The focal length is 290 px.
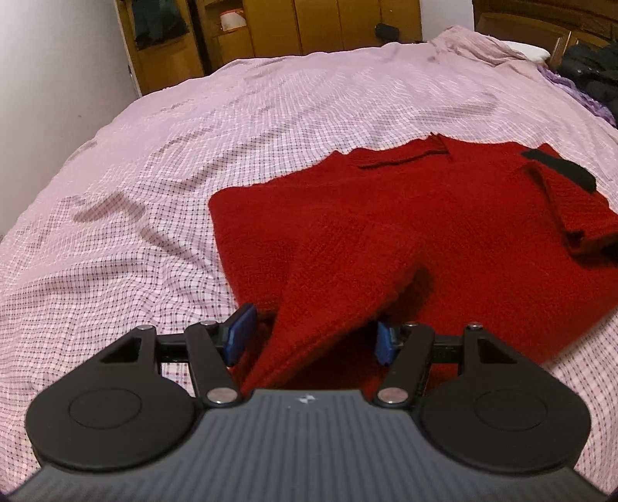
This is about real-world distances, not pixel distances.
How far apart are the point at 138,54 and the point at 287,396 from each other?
3.583 m

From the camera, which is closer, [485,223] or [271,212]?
[485,223]

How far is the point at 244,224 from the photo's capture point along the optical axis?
0.225 m

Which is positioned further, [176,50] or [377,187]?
[176,50]

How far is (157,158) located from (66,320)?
0.309 m

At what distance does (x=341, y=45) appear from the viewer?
217.5 cm

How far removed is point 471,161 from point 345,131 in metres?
0.184

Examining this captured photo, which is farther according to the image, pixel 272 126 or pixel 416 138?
pixel 272 126

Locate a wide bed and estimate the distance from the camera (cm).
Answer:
(270, 115), 50.0 cm

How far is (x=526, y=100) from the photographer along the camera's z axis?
0.480 m

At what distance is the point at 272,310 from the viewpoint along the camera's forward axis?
0.161 meters

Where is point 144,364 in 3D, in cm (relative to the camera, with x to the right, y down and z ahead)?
(-4.9, 3.5, 7.0)

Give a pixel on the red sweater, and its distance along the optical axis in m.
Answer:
[367,231], 0.164 m

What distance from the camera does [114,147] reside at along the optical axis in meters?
0.563

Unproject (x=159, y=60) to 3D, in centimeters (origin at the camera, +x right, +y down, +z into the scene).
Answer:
(-160.6, -196.4, 232.5)

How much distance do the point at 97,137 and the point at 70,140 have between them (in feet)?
4.788

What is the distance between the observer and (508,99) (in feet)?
1.601

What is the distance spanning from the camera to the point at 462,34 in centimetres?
93.7

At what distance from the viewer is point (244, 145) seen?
0.389 metres
